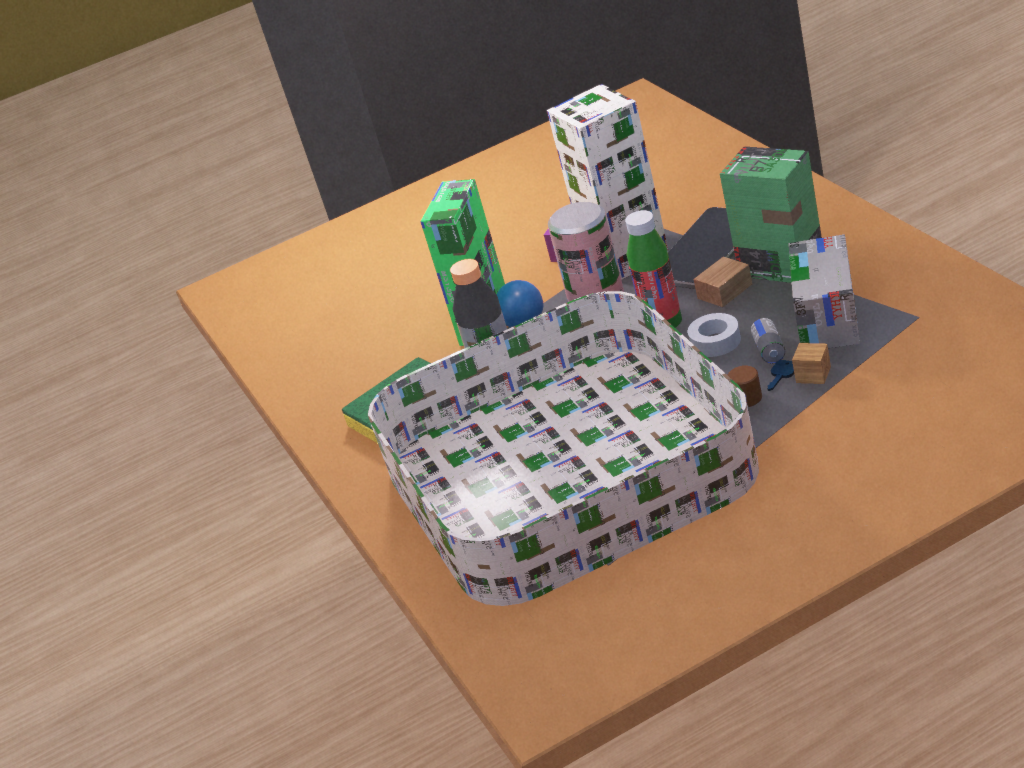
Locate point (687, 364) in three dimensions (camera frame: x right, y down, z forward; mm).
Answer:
(180, -20, 1677)

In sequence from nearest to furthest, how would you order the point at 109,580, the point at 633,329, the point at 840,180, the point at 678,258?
the point at 633,329 → the point at 678,258 → the point at 109,580 → the point at 840,180

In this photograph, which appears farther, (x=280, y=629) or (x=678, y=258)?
(x=280, y=629)

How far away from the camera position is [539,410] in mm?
1753

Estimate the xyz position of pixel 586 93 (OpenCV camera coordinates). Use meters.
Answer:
(0.086, -0.335, 1.882)

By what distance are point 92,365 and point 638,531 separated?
218.5cm

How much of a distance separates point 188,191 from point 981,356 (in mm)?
2753

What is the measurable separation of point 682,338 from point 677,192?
18.02 inches

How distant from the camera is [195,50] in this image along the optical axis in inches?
190.29

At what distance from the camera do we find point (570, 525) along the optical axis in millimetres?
1494

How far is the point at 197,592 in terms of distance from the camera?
275.2 centimetres

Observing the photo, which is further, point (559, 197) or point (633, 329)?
point (559, 197)

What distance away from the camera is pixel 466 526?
162.4 cm

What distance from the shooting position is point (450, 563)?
5.092 ft

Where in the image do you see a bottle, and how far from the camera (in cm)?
(651, 267), 177.4 cm

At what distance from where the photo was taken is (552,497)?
1.628 m

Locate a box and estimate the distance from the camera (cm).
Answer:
[769, 208], 179.2 cm

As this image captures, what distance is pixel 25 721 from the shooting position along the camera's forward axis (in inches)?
102.03

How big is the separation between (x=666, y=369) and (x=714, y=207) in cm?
33.1
